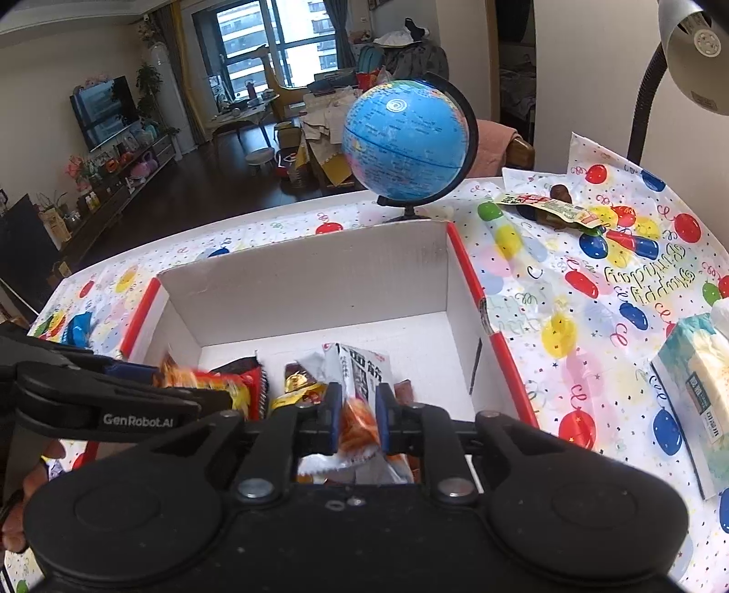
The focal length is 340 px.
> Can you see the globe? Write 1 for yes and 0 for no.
1
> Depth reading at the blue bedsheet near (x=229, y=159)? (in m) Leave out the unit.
Not in view
